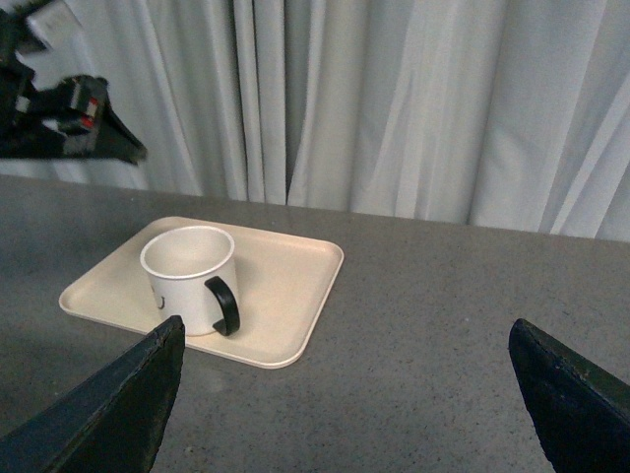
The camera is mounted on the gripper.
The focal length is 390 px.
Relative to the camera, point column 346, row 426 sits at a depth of 33.2 centimeters.
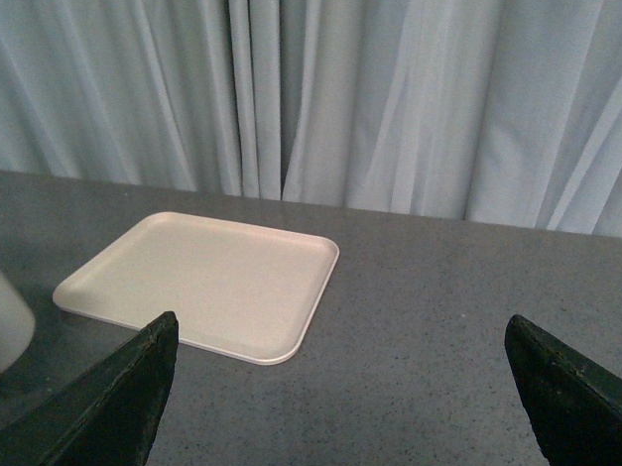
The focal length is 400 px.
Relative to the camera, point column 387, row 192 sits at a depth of 61.6 centimeters.
